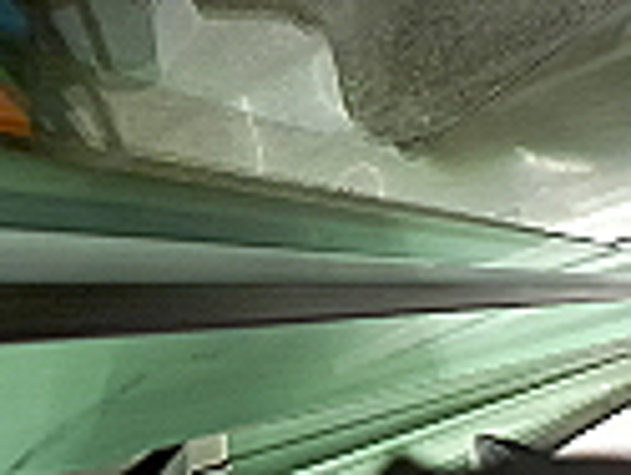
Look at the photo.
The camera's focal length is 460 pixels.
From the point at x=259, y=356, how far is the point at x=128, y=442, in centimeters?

4 centimeters

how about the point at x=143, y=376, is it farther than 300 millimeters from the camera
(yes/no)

No

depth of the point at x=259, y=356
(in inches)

5 inches

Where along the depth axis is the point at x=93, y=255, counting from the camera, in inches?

4 inches

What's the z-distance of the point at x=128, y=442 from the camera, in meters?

0.11 meters

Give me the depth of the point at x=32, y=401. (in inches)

4 inches

